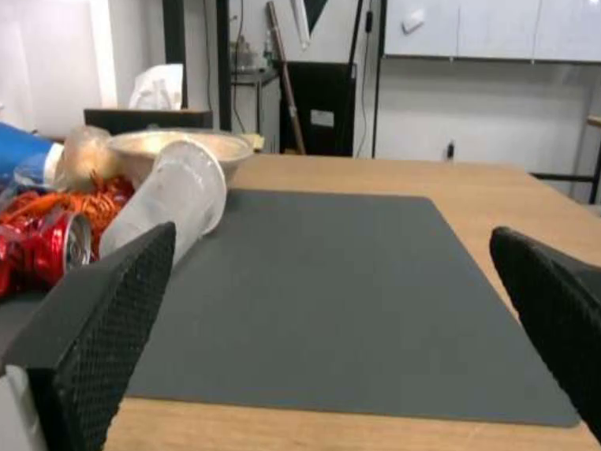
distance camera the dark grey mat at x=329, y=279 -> Depth: 14.3 in.
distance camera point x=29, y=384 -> Depth: 2.5 in.
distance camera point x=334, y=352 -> Depth: 10.8 in.
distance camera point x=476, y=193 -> Depth: 23.7 in.
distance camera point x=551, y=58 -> Depth: 93.9 in.
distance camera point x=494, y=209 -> Depth: 21.3 in.
